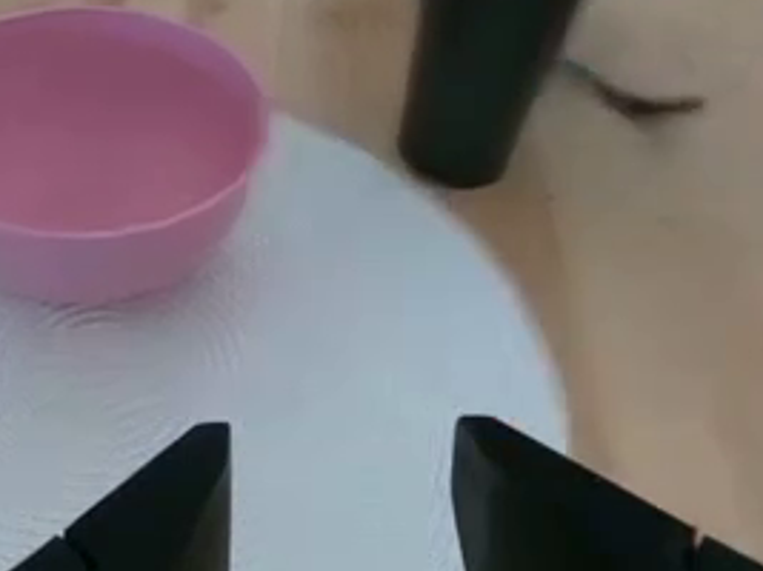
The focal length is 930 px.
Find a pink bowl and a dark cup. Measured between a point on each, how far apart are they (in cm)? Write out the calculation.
Pink bowl: pixel (84, 124), depth ≈ 42.7 cm
Dark cup: pixel (484, 44), depth ≈ 40.6 cm
Offset in the image plane ≈ 18.3 cm
Depth offset = 42.7 − 40.6 = 2.1 cm
Total distance = √(offset in the image plane² + depth offset²) = √(18.3² + 2.1²) = 18.4 cm
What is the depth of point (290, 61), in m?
0.525
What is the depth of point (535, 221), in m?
0.450
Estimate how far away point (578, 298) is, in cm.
41.6
